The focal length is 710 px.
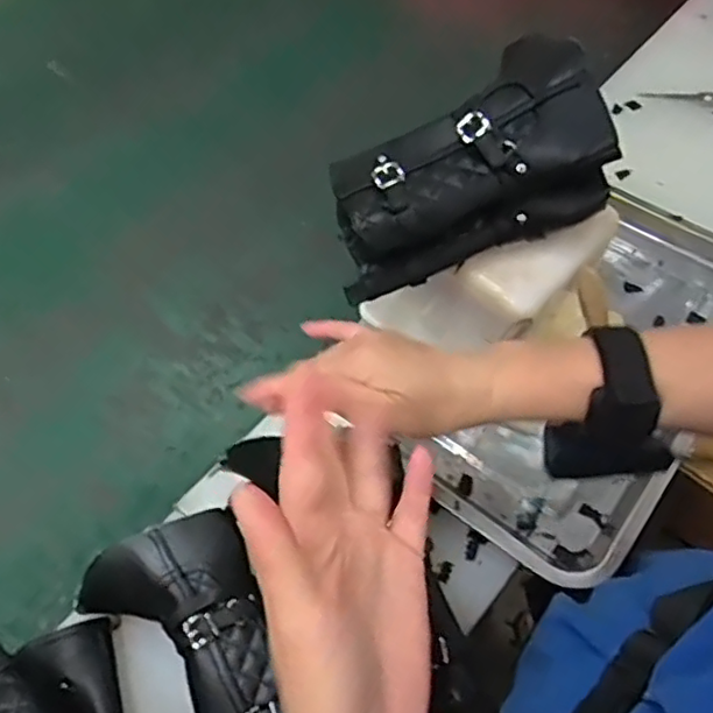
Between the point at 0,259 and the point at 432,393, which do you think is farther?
the point at 0,259

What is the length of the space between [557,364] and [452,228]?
0.417 feet

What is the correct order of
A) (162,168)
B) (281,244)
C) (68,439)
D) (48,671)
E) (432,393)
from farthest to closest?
1. (162,168)
2. (281,244)
3. (68,439)
4. (48,671)
5. (432,393)

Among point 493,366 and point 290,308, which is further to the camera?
point 290,308

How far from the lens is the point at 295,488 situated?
281 mm

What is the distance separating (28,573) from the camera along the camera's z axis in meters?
0.62

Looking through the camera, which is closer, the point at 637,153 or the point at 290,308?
the point at 290,308

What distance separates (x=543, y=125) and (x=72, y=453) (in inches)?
20.36

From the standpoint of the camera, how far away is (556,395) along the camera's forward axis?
0.39 meters

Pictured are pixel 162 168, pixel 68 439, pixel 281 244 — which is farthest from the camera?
pixel 162 168

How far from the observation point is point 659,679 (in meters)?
0.31

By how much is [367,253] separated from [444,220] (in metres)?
0.06

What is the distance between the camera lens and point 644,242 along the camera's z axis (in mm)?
722

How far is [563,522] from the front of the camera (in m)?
0.58

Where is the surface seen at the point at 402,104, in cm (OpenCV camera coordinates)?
(7.4, -40.7, 112.1)

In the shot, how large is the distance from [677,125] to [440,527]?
59.3 centimetres

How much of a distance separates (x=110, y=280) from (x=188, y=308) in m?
0.09

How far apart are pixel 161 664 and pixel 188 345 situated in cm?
31.4

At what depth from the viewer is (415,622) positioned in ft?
0.97

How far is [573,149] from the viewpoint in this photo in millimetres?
445

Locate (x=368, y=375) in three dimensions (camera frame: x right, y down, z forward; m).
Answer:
(0.007, 0.010, 0.382)

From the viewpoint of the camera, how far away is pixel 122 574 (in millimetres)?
522

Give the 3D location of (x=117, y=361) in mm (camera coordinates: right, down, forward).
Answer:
(-248, 5, 729)
